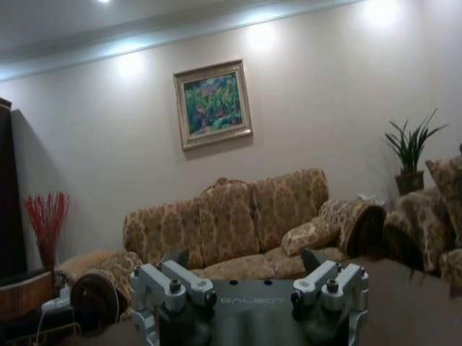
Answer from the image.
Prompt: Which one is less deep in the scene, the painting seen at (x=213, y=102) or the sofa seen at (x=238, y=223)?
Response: the sofa

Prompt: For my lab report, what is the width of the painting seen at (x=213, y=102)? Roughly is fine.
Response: ~0.79 meters

